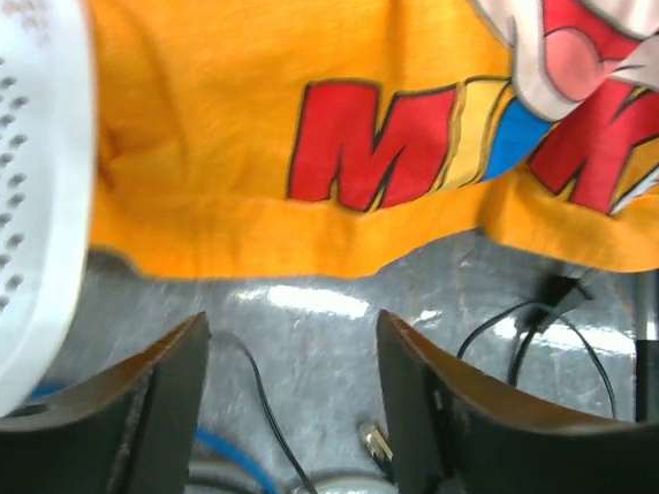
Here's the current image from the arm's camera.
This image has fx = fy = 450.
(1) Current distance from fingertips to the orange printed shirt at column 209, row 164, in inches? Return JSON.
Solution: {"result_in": 3.6}
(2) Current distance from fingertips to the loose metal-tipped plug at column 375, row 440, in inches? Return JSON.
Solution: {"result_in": 5.8}
